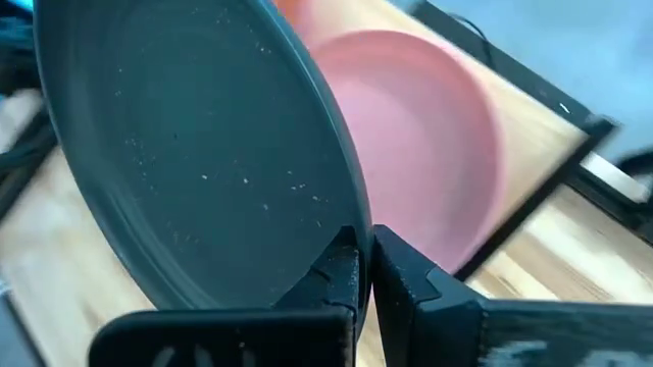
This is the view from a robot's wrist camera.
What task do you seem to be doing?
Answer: Moving a plate
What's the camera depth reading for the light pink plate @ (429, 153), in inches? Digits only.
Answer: 9.8
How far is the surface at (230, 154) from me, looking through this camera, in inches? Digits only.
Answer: 5.7
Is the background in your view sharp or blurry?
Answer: The background is blurry.
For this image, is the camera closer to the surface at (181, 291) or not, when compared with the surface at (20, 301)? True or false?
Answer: True.
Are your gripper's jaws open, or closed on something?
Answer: They are closed on the rim of a dark plate.
